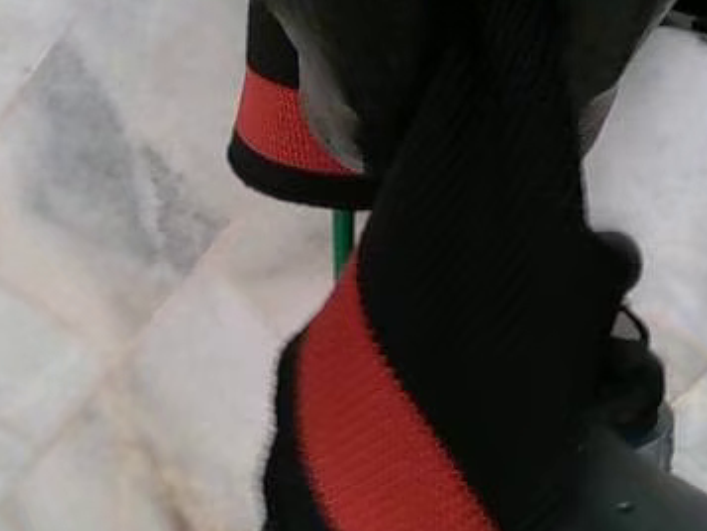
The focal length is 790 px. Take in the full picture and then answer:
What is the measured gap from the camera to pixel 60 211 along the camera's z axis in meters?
0.834

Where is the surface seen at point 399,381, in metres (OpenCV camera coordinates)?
(0.004, 0.009, 0.061)

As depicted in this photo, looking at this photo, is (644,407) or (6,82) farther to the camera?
(6,82)

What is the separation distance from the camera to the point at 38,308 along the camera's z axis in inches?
34.17

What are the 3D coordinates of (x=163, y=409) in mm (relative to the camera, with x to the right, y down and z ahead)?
(-205, 154, 880)

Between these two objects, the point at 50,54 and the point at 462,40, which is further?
the point at 50,54

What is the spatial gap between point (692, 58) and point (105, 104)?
1.867 feet

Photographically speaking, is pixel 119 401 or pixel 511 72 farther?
pixel 119 401

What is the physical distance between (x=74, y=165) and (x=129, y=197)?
6.5 cm

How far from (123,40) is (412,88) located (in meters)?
0.782

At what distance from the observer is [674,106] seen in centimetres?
71.3

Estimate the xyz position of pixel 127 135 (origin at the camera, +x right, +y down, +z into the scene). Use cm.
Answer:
(-22.7, -13.1, 80.3)

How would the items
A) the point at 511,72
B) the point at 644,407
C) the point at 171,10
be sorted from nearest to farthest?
the point at 511,72 → the point at 644,407 → the point at 171,10

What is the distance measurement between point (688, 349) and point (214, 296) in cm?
48.1

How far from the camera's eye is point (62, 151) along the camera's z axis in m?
0.817

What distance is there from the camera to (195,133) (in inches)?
31.18

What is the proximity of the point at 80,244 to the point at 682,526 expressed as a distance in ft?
2.269

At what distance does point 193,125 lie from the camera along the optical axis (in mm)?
791

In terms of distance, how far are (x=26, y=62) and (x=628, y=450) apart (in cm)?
69.1

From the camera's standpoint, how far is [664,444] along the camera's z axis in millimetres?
444

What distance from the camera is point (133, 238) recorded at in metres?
0.831

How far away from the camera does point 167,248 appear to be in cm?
82.8

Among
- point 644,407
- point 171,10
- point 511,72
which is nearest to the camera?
point 511,72
